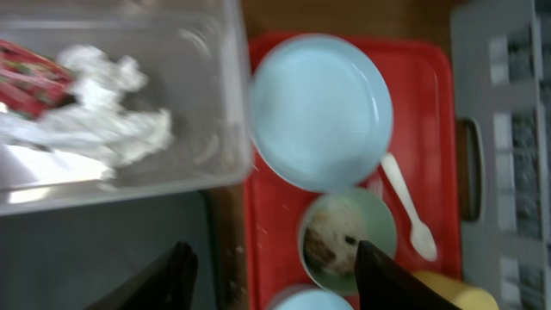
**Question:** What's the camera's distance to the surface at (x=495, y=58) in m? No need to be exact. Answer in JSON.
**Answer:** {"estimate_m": 0.35}

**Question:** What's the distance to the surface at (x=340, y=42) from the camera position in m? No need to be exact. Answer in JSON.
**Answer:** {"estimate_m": 0.33}

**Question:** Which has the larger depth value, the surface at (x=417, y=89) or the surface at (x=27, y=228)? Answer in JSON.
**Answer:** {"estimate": "surface at (x=417, y=89)"}

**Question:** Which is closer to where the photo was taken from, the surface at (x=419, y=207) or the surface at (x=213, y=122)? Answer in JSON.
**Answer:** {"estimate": "surface at (x=213, y=122)"}

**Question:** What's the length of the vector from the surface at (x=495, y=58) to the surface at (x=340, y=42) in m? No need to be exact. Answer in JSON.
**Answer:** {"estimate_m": 0.21}

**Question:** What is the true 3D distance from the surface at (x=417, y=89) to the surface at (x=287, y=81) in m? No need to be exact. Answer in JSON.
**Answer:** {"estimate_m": 0.19}

